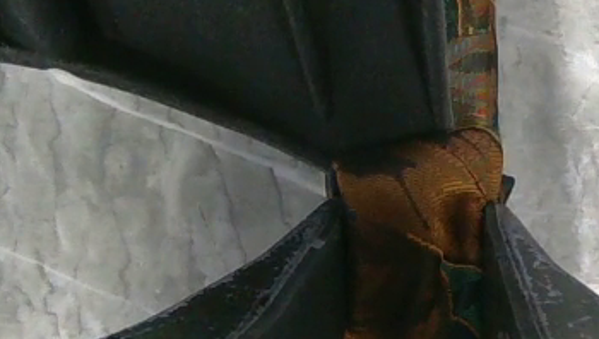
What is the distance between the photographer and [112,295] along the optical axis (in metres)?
0.18

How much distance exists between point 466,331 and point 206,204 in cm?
6.7

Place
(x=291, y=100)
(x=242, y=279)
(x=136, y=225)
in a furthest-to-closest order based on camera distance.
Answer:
(x=136, y=225)
(x=291, y=100)
(x=242, y=279)

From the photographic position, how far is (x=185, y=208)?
0.18 meters

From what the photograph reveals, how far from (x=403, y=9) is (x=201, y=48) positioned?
0.04m

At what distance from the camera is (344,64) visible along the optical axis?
12.8cm

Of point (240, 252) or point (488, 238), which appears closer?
point (488, 238)

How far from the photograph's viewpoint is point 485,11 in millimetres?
161

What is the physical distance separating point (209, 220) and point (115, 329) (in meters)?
0.03

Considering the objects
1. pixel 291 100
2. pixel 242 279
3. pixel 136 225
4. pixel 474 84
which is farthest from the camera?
pixel 136 225

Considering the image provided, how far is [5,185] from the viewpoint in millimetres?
180

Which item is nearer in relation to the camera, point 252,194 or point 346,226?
point 346,226

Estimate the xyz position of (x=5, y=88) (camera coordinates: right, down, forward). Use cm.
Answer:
(-6.5, -1.9, 18.1)

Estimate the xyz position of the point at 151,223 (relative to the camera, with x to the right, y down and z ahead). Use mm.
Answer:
(-32, 12, 177)

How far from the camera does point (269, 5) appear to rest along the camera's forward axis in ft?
0.40

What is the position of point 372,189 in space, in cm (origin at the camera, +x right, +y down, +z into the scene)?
(1.4, 0.4, 14.0)

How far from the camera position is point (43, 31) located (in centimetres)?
11.7

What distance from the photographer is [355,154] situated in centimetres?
14.4

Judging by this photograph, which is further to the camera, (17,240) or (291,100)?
(17,240)

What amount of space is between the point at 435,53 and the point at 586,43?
67 mm

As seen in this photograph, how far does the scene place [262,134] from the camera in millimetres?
139

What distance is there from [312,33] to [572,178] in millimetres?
81

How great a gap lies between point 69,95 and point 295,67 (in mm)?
72
